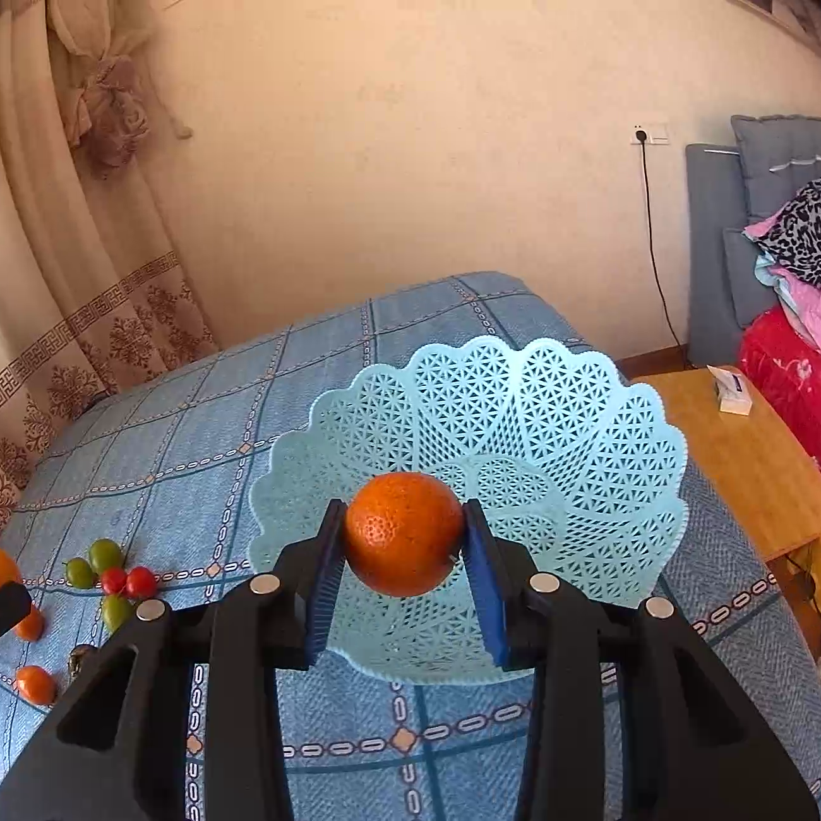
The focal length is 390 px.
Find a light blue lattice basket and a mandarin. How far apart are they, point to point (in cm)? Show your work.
Light blue lattice basket: pixel (571, 460), depth ~ 21.2 cm
Mandarin: pixel (403, 520), depth ~ 10.0 cm
Difference across the image ~ 10.0 cm
Depth difference = 21.2 - 10.0 = 11.2 cm
Distance = sqrt(difference across the image**2 + depth difference**2) = sqrt(10.0**2 + 11.2**2) = 15.0 cm
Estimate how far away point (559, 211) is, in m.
0.986
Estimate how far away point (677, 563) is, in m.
0.149
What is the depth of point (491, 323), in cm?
37.2
